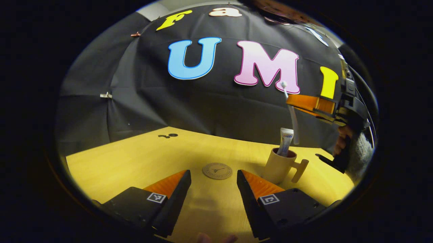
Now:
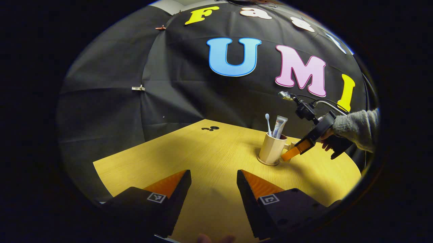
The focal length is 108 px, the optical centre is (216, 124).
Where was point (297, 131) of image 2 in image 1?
[268, 136]
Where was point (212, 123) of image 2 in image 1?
[173, 130]
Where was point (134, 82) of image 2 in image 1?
[103, 89]
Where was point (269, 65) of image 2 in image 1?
[229, 63]
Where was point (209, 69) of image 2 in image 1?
[168, 74]
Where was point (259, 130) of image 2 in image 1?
[223, 137]
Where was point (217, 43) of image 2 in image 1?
[177, 46]
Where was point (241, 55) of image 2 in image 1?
[199, 56]
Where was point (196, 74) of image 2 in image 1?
[157, 80]
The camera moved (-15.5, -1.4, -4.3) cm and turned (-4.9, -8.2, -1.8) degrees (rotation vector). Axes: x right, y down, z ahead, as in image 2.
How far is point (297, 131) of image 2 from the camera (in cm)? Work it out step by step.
Match in image 1: (268, 136)
Lens distortion: too large to triangulate
Depth by eye ≈ 55.9 cm
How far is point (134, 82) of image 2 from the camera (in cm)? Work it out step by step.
Match in image 1: (103, 89)
Lens distortion: too large to triangulate
Depth by eye ≈ 49.4 cm
